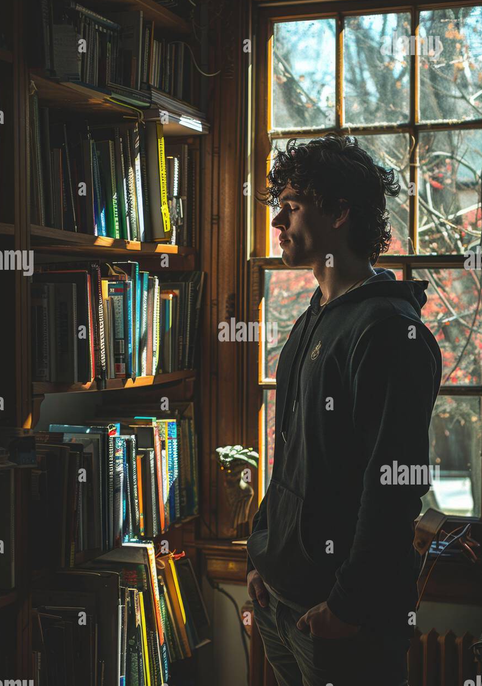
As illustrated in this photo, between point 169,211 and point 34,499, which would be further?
point 169,211

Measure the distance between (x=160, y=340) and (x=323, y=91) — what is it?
3.24 feet

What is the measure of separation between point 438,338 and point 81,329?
1.16 m

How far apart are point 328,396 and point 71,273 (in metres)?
0.79

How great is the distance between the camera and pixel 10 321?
1707 mm

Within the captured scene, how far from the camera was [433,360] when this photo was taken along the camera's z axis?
1427mm

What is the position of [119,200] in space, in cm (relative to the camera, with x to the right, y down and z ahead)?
(-34, -39, 210)

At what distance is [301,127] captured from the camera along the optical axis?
2.54 m

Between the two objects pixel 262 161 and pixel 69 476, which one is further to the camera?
pixel 262 161

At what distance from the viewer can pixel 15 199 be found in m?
1.69

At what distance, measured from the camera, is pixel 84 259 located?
7.67 feet

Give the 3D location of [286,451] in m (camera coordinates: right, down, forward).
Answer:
(0.10, 0.23, 1.61)

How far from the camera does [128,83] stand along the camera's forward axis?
218cm

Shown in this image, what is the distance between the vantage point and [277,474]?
5.36 ft

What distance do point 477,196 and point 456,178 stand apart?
0.30 feet

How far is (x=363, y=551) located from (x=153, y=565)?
0.99m

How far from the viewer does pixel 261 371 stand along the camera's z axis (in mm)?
2555

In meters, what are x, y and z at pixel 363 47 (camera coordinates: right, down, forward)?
(0.40, -0.96, 2.47)

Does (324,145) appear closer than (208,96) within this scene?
Yes

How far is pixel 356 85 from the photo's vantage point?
97.8 inches

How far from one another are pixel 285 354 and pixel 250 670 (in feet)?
3.71
